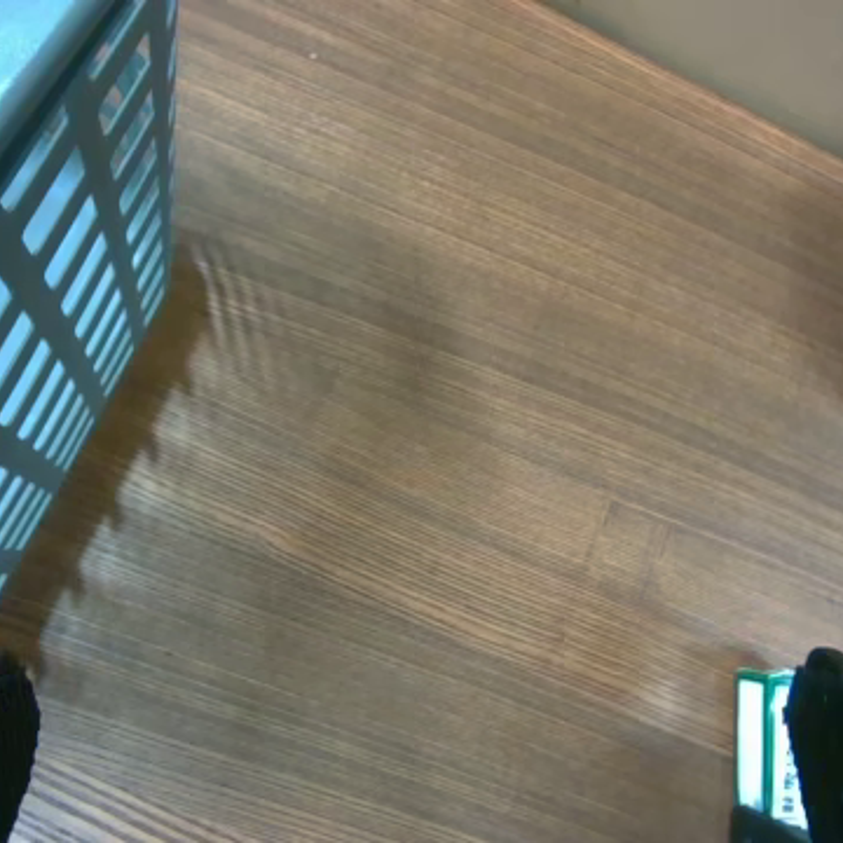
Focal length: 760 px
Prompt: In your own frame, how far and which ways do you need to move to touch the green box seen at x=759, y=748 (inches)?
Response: 7.2 to the right, 10.2 down and 8.4 forward

